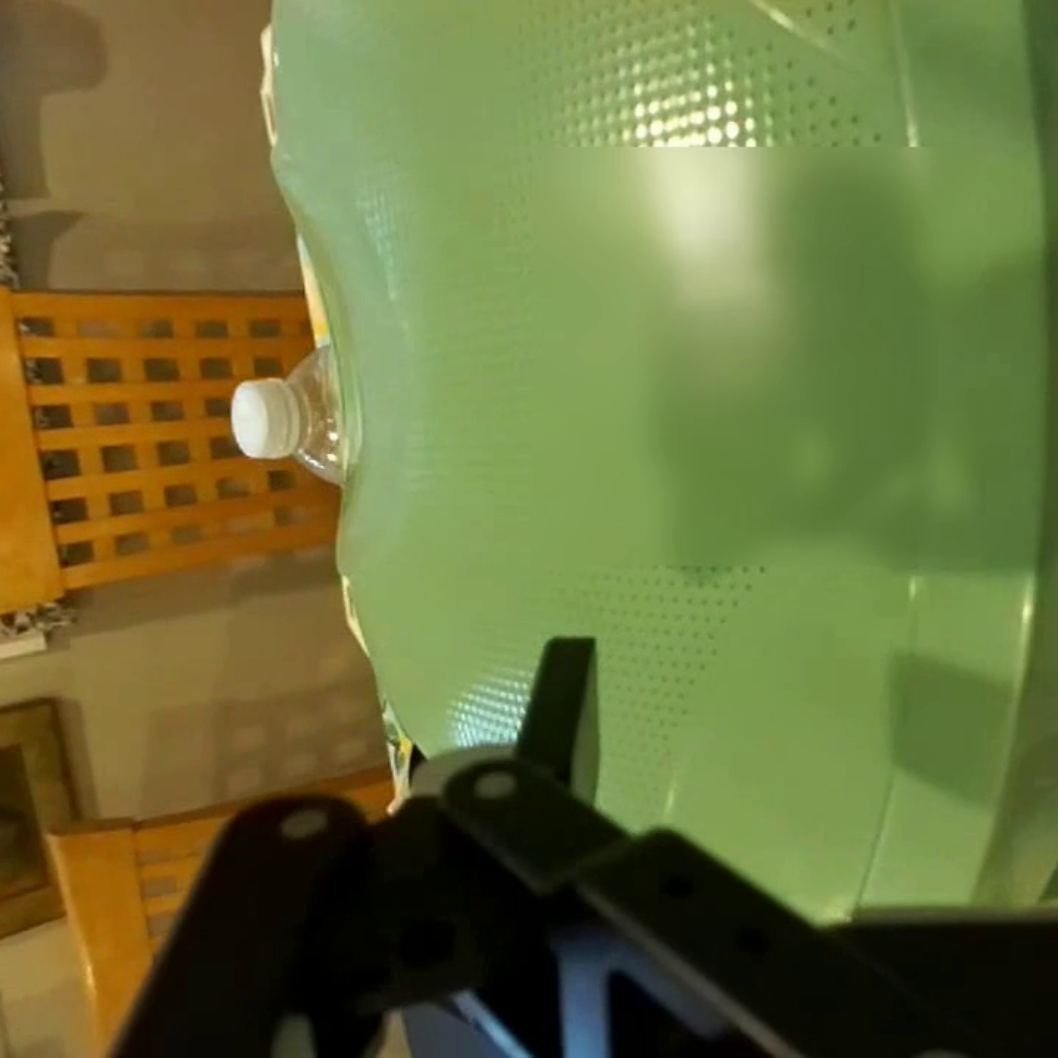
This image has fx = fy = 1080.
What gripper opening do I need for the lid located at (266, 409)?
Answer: Approximately 2.6 cm.
